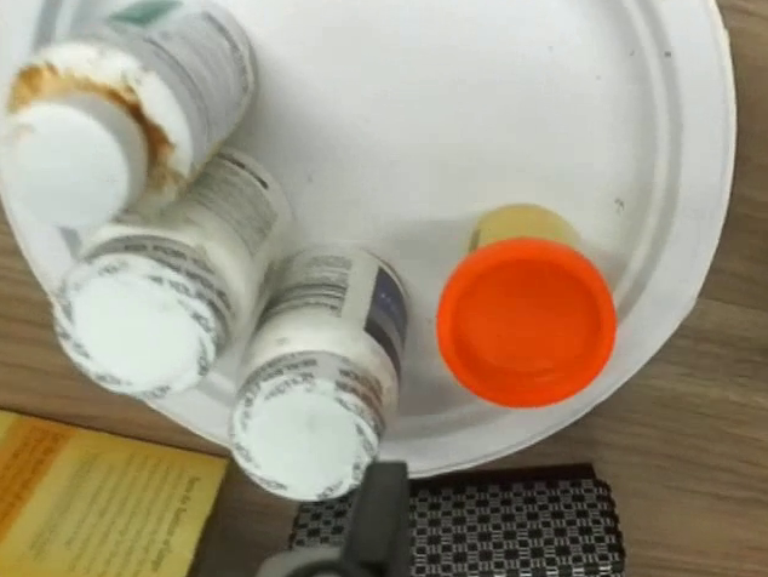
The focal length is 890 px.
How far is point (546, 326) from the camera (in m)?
0.250
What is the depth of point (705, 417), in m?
0.331
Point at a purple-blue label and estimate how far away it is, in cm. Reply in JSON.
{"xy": [384, 313], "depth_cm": 27.0}
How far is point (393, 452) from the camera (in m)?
0.314
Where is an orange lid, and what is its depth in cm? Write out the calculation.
Pixel: (527, 324)
Opposite edges: (486, 401), (572, 237)
Size in the image = sqrt((572 - 486)^2 + (401 - 237)^2) = 185 px
Real size ≈ 5.3 cm
Depth = focal length * real size / size in the image = 890 * 5.3 / 185 = 25.5 cm
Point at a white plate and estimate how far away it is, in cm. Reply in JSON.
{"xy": [452, 76], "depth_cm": 26.7}
